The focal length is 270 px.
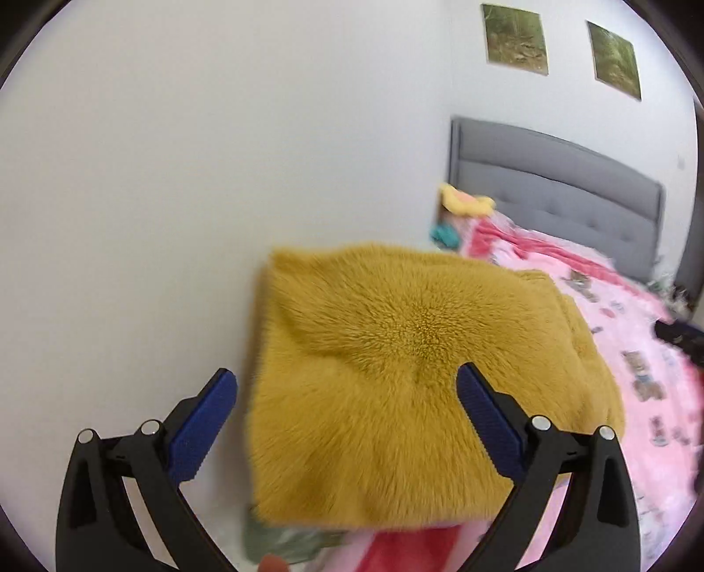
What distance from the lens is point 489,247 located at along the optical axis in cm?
107.8

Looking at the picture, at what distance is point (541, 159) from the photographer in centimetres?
107.7

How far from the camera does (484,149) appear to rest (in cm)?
121.8

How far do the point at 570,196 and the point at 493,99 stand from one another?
28.09 inches

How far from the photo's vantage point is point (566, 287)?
33.29 inches

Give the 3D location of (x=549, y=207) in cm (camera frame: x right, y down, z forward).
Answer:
(111.6, -48.9, 113.3)

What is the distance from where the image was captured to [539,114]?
39.49 inches

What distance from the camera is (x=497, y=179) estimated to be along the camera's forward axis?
1.24 meters

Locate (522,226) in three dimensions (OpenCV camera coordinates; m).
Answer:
(0.960, -0.377, 1.230)

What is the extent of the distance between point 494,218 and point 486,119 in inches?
24.79

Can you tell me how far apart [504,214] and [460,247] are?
0.47 m

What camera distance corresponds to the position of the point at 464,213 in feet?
3.91

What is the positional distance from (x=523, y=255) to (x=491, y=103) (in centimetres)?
94.5

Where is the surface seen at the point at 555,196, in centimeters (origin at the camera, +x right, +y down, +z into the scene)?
(114.9, -55.2, 110.3)

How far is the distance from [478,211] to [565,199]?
59.5 cm

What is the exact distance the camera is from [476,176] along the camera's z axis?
128.5cm

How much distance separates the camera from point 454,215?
1.21 metres
